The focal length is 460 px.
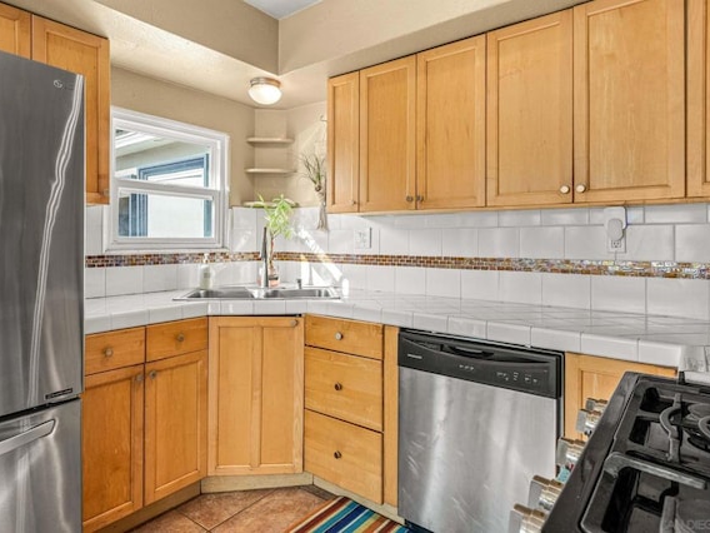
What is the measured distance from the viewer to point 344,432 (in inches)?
85.4

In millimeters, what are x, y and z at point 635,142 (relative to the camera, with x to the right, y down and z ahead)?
(1048, -465, 1727)

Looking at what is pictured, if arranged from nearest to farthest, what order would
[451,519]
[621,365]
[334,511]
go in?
[621,365] < [451,519] < [334,511]

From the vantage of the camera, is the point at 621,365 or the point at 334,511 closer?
the point at 621,365

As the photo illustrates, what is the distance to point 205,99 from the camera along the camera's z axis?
2.92 m

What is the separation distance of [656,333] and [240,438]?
1.84 m

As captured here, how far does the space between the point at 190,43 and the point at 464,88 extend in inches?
51.7

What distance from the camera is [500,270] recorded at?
2.34 meters

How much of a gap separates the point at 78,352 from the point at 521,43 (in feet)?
6.82

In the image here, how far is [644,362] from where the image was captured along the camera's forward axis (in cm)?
142

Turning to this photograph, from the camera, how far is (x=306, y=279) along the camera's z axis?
3.16 metres

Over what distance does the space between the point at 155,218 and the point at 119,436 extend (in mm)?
1332

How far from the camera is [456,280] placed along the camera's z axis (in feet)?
8.15

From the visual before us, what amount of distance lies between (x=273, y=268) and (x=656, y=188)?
6.88 ft

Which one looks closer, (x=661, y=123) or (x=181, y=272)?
(x=661, y=123)

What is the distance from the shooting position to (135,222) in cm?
264

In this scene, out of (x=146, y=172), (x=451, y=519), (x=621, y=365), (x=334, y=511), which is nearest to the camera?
(x=621, y=365)

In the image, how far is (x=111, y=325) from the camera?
1826 mm

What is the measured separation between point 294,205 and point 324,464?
166cm

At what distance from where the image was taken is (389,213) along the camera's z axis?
254 cm

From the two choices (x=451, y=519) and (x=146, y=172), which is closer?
(x=451, y=519)

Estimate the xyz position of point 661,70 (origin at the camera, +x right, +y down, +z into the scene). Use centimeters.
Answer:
(111, -71, 167)

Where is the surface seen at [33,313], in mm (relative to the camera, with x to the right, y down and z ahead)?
(-921, 134, 1318)
